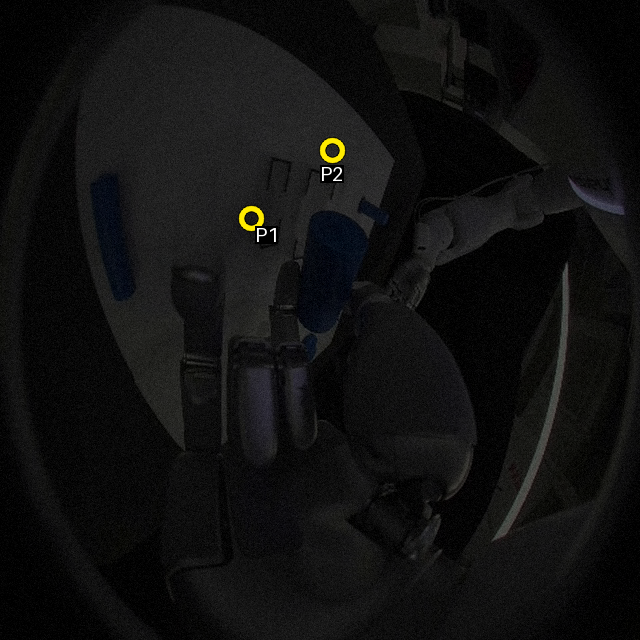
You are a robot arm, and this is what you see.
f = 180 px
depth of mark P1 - 126 millimeters
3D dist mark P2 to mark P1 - 104 millimeters
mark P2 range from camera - 152 millimeters
